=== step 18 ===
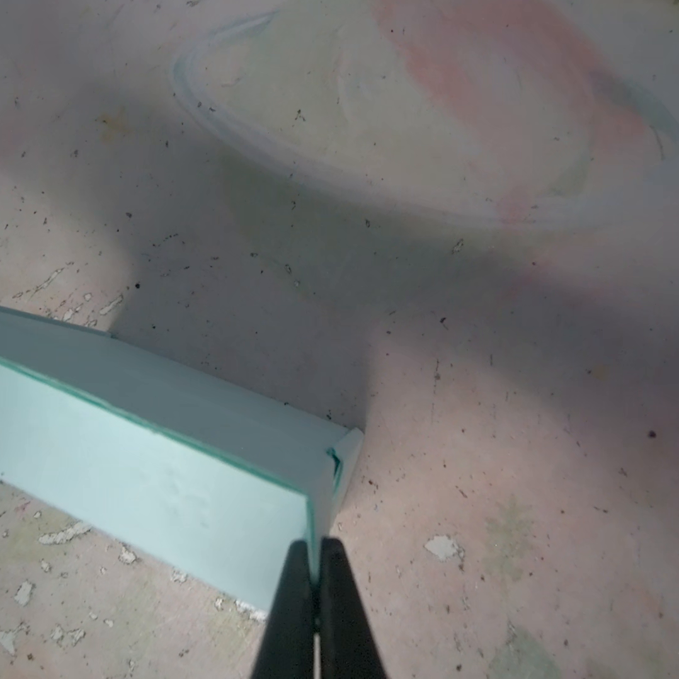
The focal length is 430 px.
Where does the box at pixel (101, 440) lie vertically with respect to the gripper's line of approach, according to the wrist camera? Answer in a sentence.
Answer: In the gripper's frame, the box at pixel (101, 440) sits relative to its pointing line, up or down, at 0.5 cm up.
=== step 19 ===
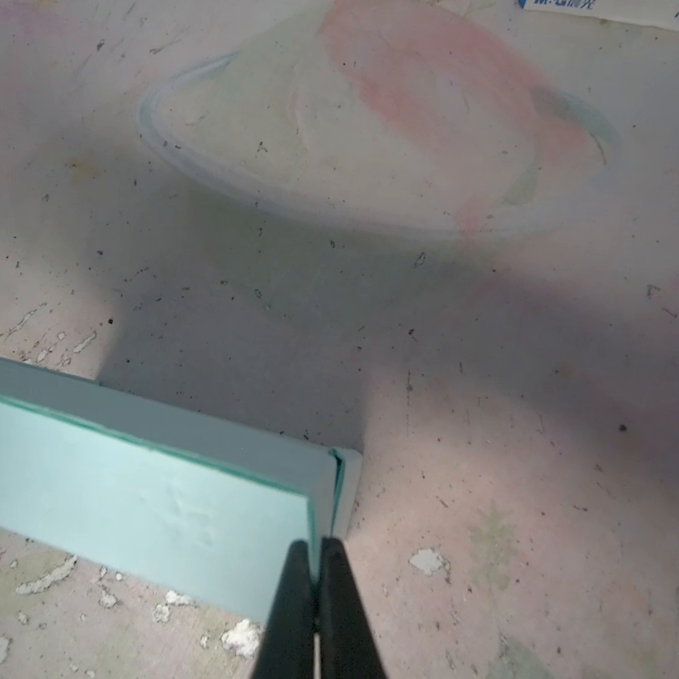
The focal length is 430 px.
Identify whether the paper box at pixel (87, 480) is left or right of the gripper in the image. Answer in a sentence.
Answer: Relative to my fingers, the paper box at pixel (87, 480) is on my left.
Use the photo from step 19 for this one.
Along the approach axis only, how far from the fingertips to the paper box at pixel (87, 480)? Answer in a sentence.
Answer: Projected onto the approach axis, the distance from the fingertips to the paper box at pixel (87, 480) comes to 2.4 cm.
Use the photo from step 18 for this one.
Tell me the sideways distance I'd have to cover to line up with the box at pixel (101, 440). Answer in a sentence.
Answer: The left/right displacement of the box at pixel (101, 440) relative to the tool tip is 5.8 cm left.
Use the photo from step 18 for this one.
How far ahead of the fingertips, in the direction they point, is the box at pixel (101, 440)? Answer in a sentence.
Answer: The box at pixel (101, 440) lies ahead of the gripper tips, along the gripper axis, by 3.2 cm.
